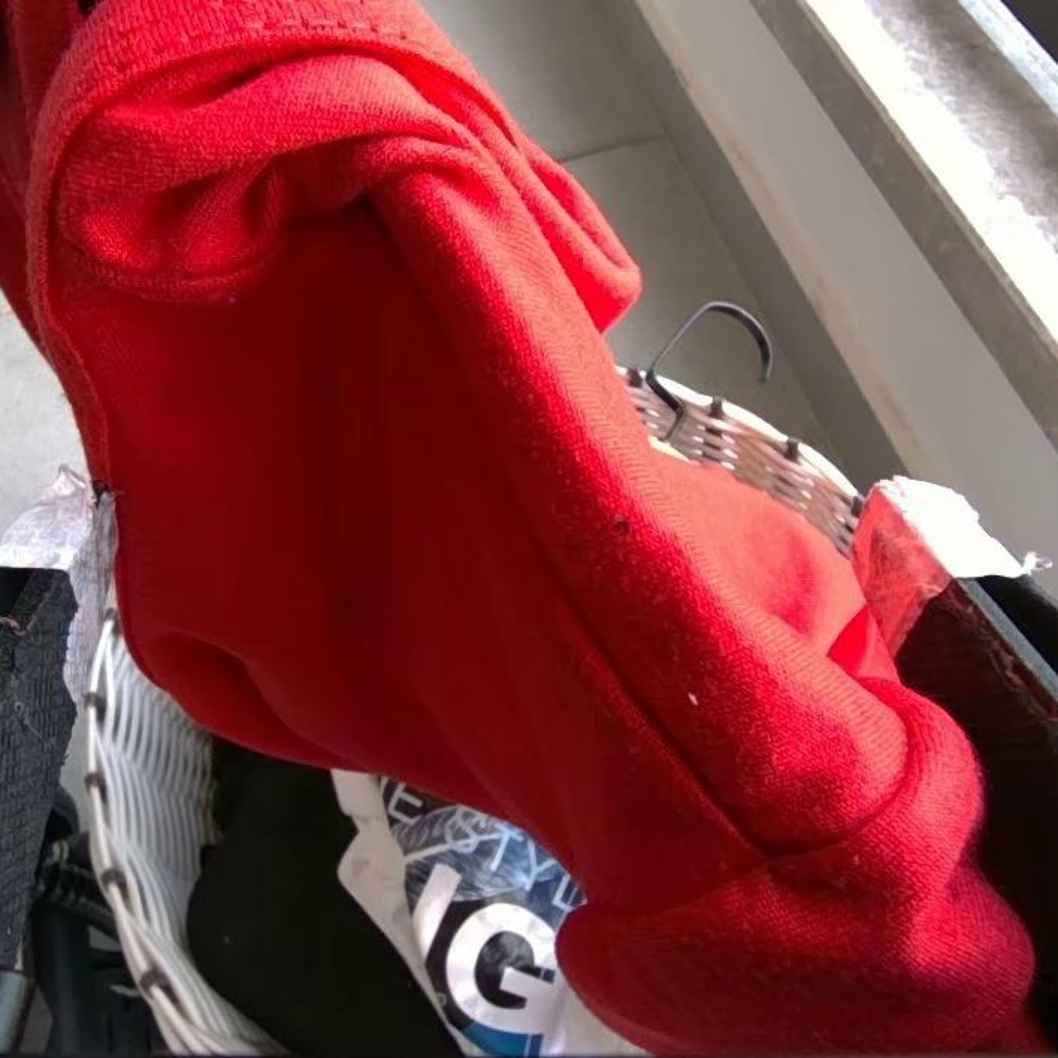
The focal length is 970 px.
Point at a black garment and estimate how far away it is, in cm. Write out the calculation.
Pixel: (292, 951)
Edge pixels: (198, 964), (348, 894)
Span in pixels = √((348 - 198)² + (964 - 894)²) = 166 px
True span ≈ 6.9 cm
Depth = focal length × true span / span in pixels = 970 × 6.9 / 166 = 40.3 cm
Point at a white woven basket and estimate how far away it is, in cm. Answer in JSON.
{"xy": [151, 786], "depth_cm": 44.0}
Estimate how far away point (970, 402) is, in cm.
60.1
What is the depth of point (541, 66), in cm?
118.2
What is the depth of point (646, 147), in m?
1.10
